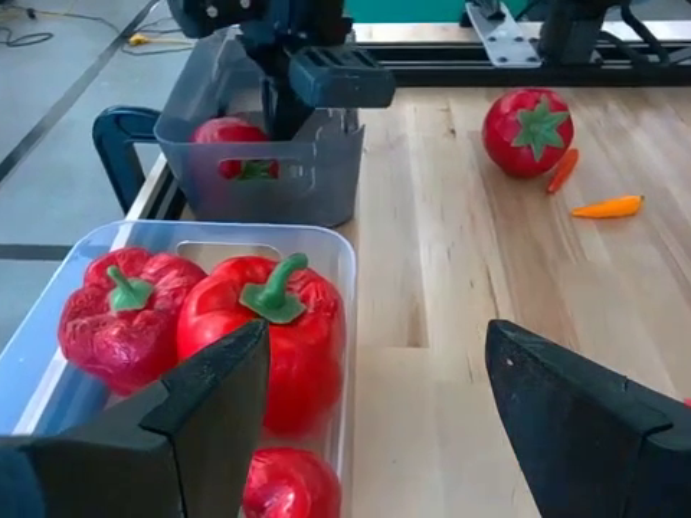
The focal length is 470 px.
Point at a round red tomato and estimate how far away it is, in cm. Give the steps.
Pixel: (529, 128)
Edge pixels: (497, 100), (558, 161)
Span in pixels = √((558 - 497)² + (161 - 100)²) = 86 px
Real span ≈ 6.7 cm
Distance from the camera = focal length × real span / span in pixels = 470 × 6.7 / 86 = 36.6 cm
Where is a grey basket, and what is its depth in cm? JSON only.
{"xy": [307, 196], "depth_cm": 32.4}
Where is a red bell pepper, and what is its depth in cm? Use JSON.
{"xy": [291, 482], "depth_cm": 14.7}
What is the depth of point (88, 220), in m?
1.731
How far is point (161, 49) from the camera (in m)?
2.784
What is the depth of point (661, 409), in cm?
6.4
